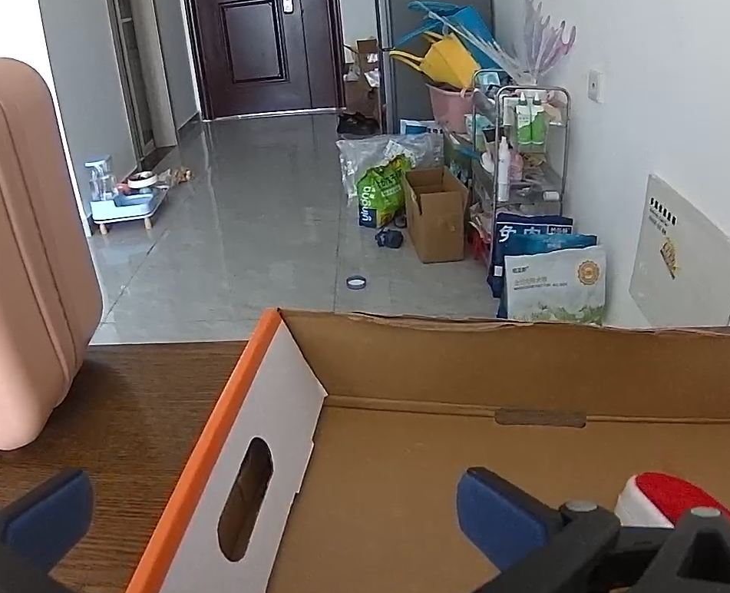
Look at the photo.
Compute the depth of point (448, 416) in camera coordinates. Use inches. Leave out the unit.
=> 13.4
Estimate the camera's range to point (319, 20). Use inches. Leave out the unit.
=> 158.8
Need depth of point (490, 494) from the camera. Use inches. Leave out the unit.
=> 4.8
Depth difference? point (196, 280) vs. point (692, 405). Use inches. Leave out the unit.
=> 70.9
Camera-to-point (280, 333) range (inches)? Leave out the unit.
=> 12.4
